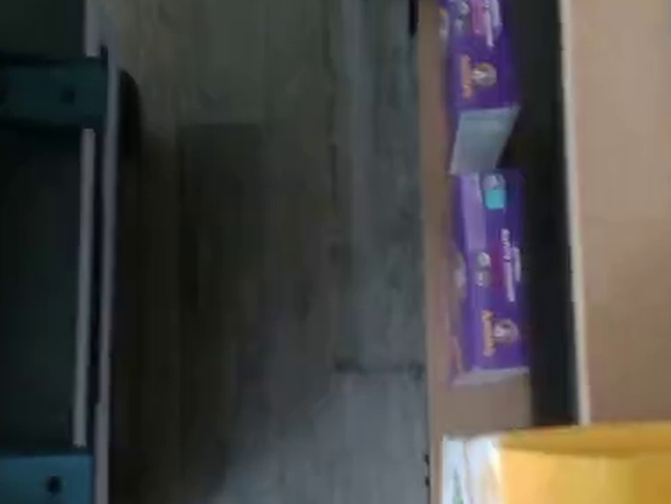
(1) Depth to pixel (483, 313), please. Answer in metres.
Solution: 0.72
(2) Tell me which of pixel (546, 103) and pixel (225, 154) sits nearer to the lens.
Solution: pixel (546, 103)
(3) the depth at pixel (576, 107)? Answer in metres.
Solution: 0.27
